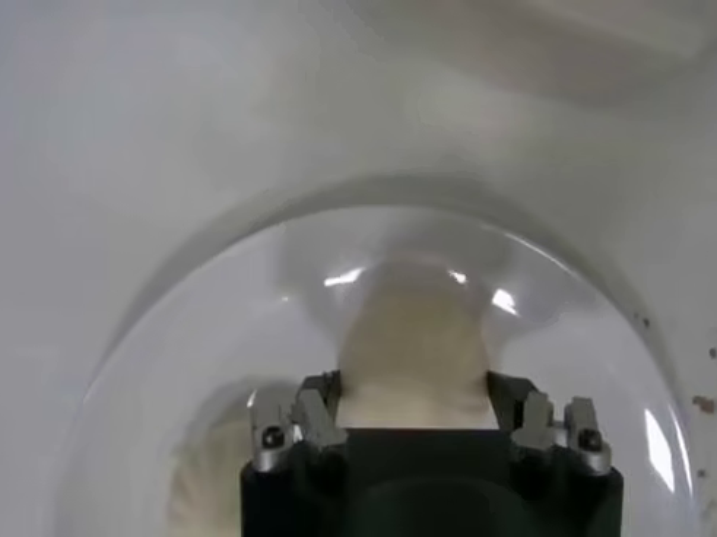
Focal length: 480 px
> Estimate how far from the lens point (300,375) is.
About 25.3 centimetres.
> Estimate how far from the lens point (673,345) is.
About 26.1 centimetres.
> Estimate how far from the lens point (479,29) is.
About 26.9 centimetres.
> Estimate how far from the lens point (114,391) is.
About 23.5 centimetres.
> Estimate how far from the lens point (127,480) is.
About 24.1 centimetres.
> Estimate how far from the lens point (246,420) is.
About 24.8 centimetres.
